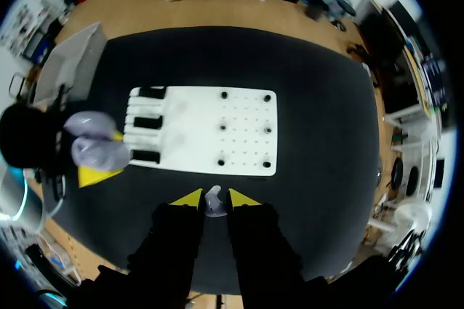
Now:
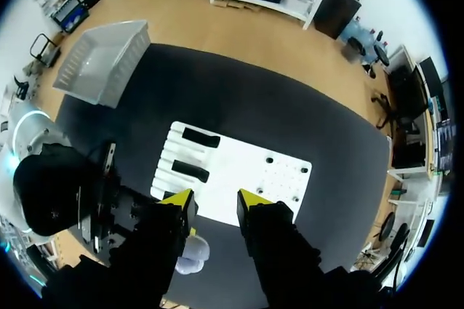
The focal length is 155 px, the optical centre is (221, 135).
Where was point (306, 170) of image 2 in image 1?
[269, 98]
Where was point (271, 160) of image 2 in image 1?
[226, 95]
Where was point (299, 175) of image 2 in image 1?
[263, 105]
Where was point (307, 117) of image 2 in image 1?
[257, 53]
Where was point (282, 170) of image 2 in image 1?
[242, 103]
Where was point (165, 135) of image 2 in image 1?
[126, 102]
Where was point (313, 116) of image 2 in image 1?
[264, 51]
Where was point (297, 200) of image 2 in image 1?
[269, 130]
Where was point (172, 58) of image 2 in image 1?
[127, 43]
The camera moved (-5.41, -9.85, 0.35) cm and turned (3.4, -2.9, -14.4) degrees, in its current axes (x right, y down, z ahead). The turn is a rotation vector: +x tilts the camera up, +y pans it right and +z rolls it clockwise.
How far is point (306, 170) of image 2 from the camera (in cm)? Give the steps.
Same point in image 1: (269, 98)
Lens distortion: too large to triangulate
Estimated depth ≈ 26.9 cm
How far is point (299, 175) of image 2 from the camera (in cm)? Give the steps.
Same point in image 1: (263, 105)
Lens distortion: too large to triangulate
Estimated depth ≈ 27.5 cm
